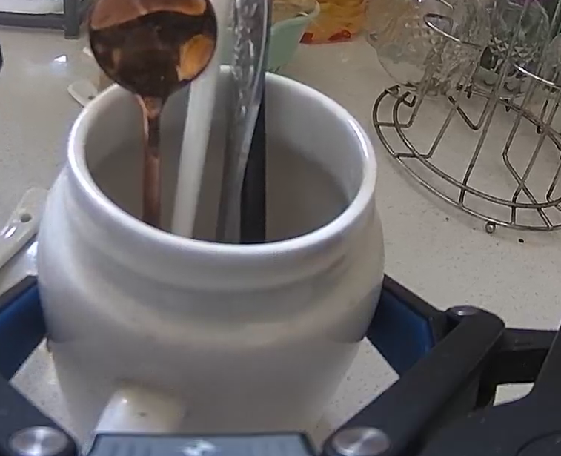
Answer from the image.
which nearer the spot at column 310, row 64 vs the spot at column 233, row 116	spot at column 233, row 116
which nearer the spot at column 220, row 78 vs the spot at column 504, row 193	spot at column 220, row 78
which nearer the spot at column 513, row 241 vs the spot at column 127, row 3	spot at column 127, row 3
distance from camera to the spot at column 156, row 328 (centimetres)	9.1
